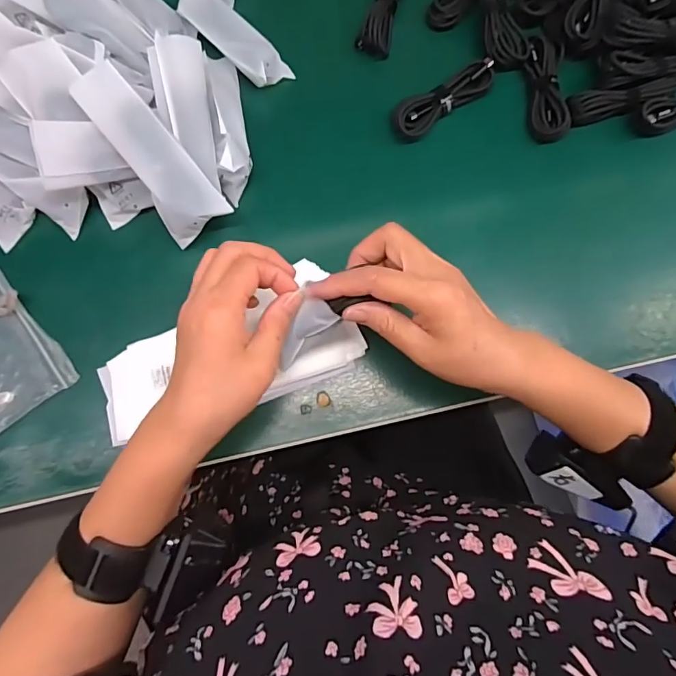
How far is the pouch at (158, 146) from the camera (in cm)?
39.1
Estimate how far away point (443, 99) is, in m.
0.433
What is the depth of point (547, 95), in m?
0.442
